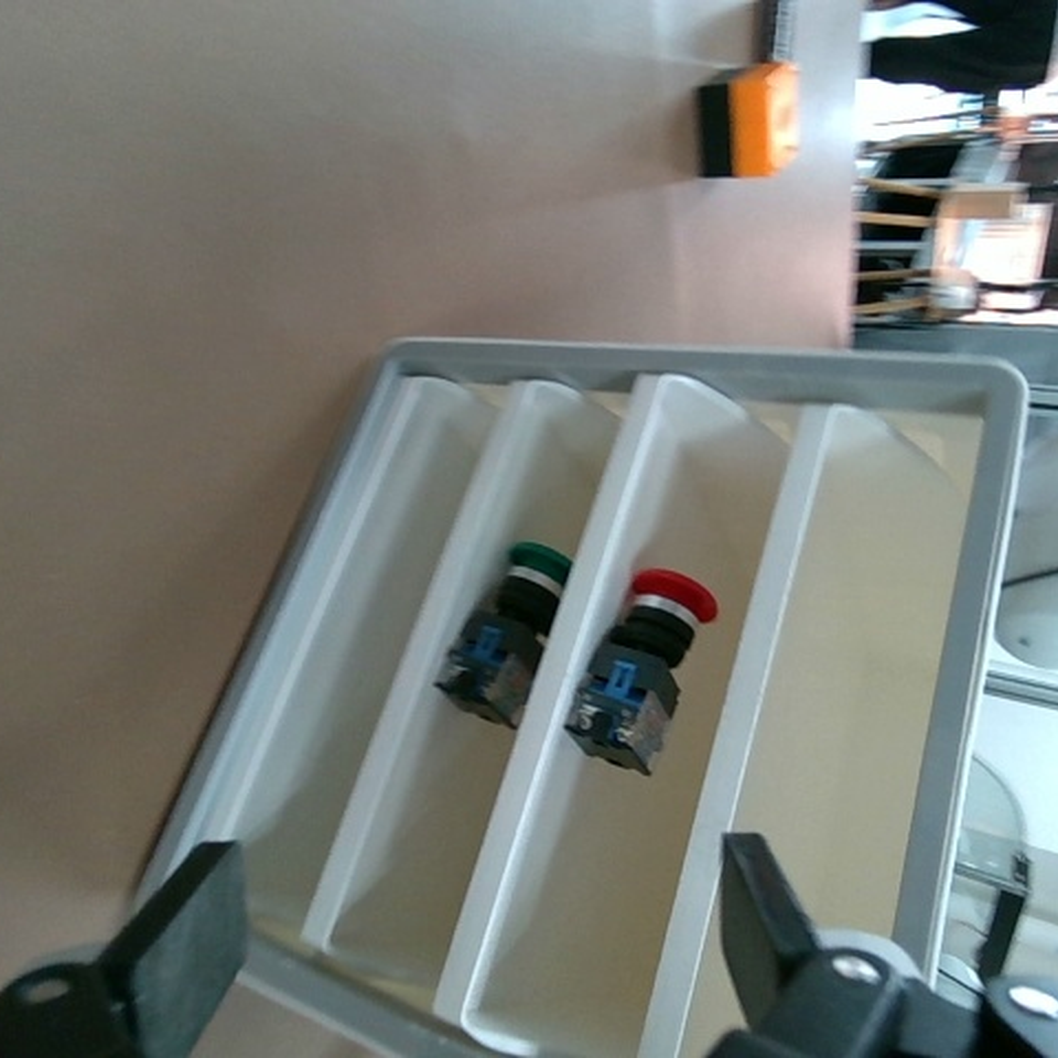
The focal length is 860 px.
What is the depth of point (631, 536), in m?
0.348
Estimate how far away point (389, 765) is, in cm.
33.9
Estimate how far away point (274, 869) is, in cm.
37.2
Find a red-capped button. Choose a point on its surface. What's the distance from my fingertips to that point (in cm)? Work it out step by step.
Where the fingertips would meet: pixel (486, 861), depth: about 16.4 cm
Red-capped button: pixel (673, 585), depth: about 34.4 cm
Forward = object depth - fingertip depth = 34.4 - 16.4 = 18.0 cm
Right of the fingertips: about 6.4 cm
Down from the fingertips: about -4.4 cm
Total distance = sqrt(forward^2 + right^2 + down^2) = sqrt(18.0^2 + 6.4^2 + (-4.4)^2) = 19.6 cm
